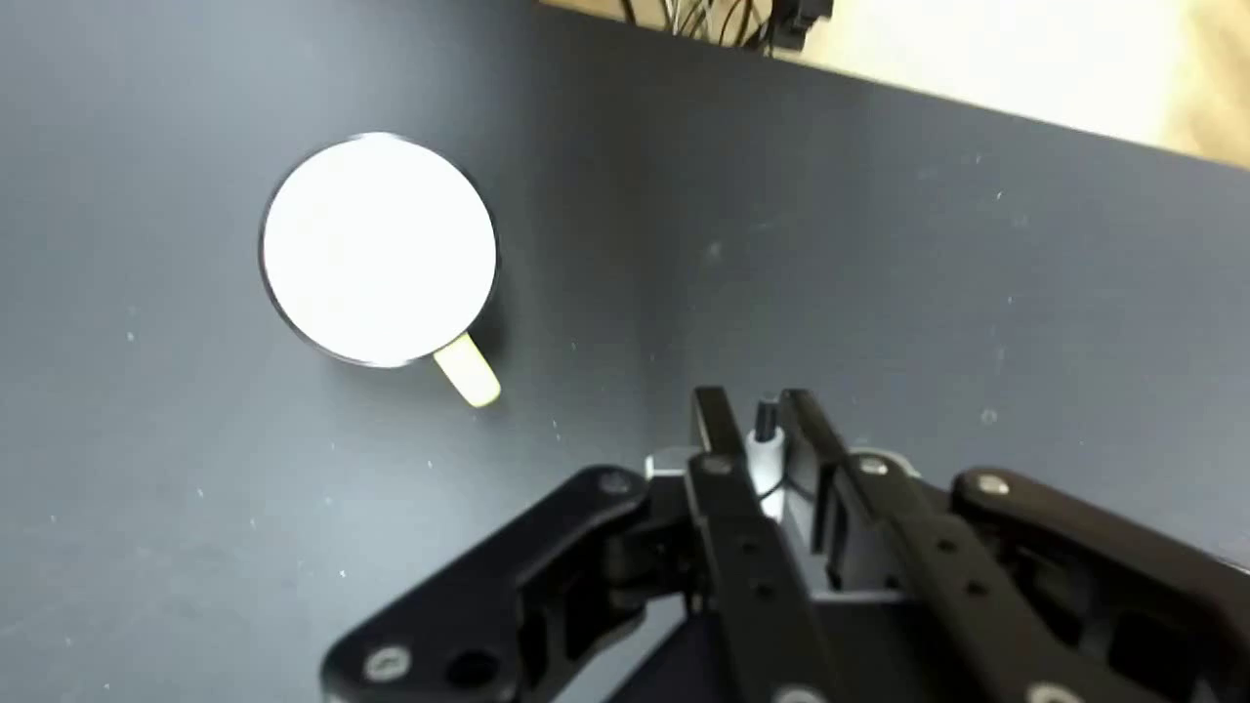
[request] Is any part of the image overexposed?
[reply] Yes, the mug's interior looks blown out.
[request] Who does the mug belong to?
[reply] I can't tell from the photo who owns it.
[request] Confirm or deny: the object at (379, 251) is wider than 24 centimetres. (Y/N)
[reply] N.
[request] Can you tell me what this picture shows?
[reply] A black gripper reaches over a dark, speckled tabletop with a mug on it, and a slim white object with a dark tip is visible between the gripper's fingers.
